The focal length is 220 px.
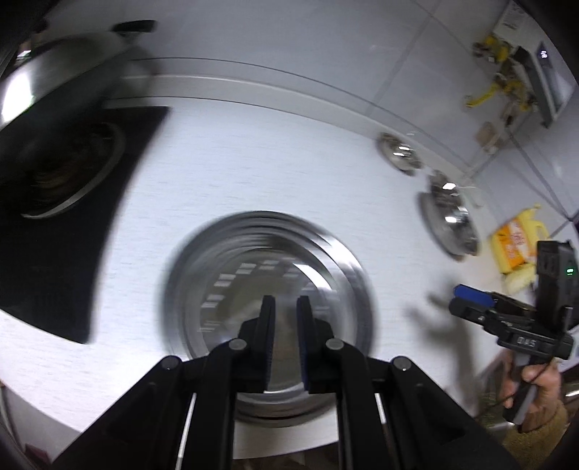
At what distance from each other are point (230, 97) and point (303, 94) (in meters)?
0.157

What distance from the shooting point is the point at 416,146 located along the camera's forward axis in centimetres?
52.7

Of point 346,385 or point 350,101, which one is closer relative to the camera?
point 346,385

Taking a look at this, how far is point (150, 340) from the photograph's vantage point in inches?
5.95

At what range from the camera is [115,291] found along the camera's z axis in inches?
6.25

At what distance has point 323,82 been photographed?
388mm

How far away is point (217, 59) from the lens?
314mm

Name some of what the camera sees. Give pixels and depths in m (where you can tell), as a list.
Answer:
- stove (54, 188)
- white counter (253, 162): 0.302 m
- yellow bottle (517, 246)

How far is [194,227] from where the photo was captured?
0.221 m

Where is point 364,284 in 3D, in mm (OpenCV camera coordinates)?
(84, 45, 227)

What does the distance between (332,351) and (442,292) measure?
0.327m

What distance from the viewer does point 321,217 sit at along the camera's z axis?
0.935 feet

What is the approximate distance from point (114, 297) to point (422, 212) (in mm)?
507

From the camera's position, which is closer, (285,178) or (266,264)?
(266,264)

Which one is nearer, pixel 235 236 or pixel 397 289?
pixel 235 236

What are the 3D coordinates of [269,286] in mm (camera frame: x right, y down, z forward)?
(-16, 40, 202)

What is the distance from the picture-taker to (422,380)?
0.180ft

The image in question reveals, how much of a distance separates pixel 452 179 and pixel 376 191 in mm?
556
